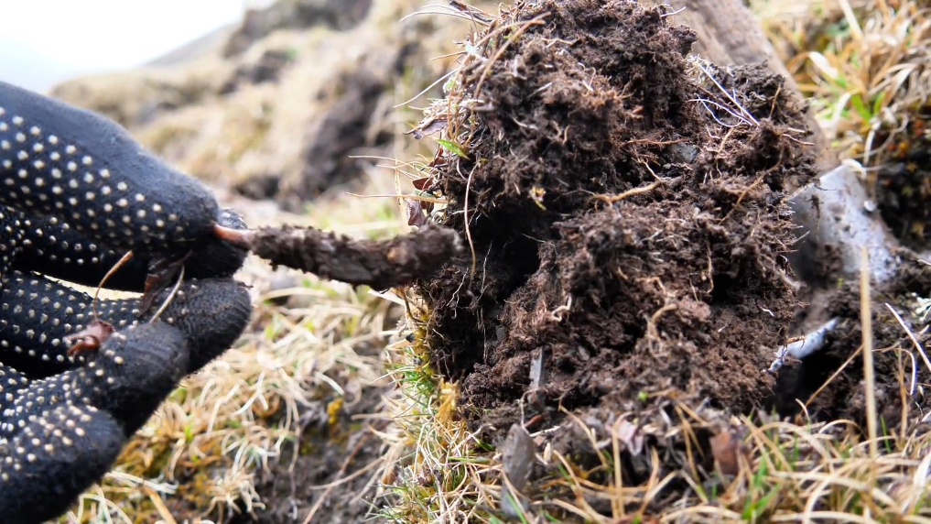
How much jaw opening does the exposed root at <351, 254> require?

1.0 centimeters.

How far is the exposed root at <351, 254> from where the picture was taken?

17.5 centimeters.

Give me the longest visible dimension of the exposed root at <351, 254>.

5.5 centimeters.

